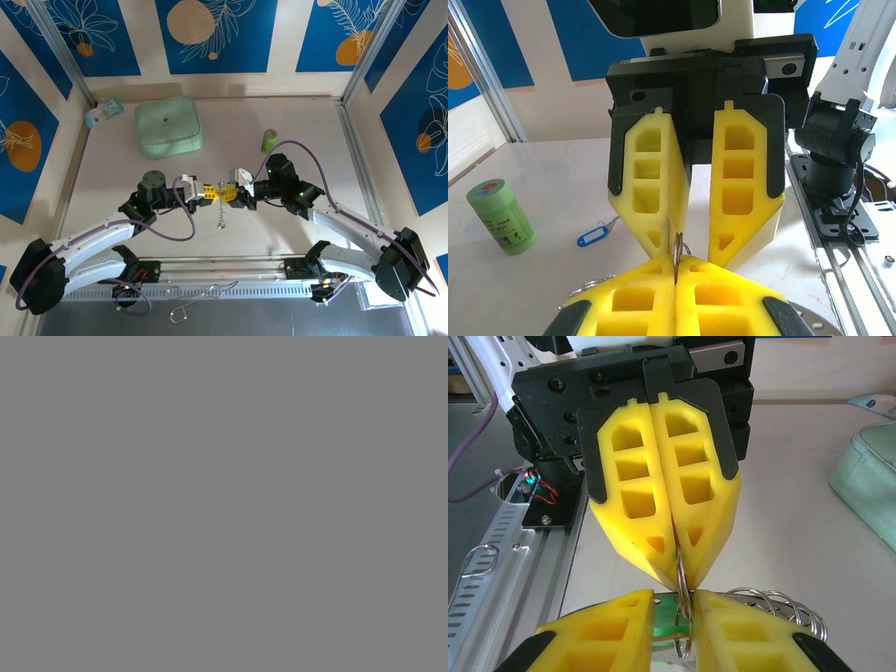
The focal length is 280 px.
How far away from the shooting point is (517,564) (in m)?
0.343

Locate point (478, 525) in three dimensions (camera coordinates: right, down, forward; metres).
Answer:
(-0.273, 0.031, 0.387)

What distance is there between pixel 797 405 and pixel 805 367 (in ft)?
0.286

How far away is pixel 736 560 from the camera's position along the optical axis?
0.349m

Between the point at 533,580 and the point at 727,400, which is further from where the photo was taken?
the point at 533,580

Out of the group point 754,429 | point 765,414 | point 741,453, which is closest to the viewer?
point 741,453

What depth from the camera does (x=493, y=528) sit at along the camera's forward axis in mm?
384

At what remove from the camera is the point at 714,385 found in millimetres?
102

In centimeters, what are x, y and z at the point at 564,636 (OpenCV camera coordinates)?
(-2.4, 3.0, 6.3)

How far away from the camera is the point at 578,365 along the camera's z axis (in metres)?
0.108

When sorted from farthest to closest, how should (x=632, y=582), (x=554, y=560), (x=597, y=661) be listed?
(x=554, y=560), (x=632, y=582), (x=597, y=661)

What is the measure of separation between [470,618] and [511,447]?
334 mm

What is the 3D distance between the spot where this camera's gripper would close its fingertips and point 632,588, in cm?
24.2

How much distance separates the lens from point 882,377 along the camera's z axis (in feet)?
2.163

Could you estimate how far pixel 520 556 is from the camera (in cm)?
35.1

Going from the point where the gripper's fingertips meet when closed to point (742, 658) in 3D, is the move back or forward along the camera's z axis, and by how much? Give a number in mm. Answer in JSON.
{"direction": "back", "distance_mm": 35}

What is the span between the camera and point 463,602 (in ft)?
1.015

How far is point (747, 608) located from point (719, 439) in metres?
0.055

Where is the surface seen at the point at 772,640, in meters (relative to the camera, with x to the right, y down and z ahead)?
(0.023, 0.031, 0.062)

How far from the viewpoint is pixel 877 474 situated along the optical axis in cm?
35.6

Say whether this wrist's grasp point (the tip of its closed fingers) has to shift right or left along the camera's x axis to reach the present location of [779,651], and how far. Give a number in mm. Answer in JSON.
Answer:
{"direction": "right", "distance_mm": 22}

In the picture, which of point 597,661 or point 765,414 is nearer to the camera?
point 597,661

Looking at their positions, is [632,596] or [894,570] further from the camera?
[894,570]

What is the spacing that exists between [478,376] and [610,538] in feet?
2.236

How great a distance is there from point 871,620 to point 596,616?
1.118ft

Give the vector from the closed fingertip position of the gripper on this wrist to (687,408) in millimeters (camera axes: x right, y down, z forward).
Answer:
(5, -67, 4)

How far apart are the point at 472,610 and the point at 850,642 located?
40.7 centimetres
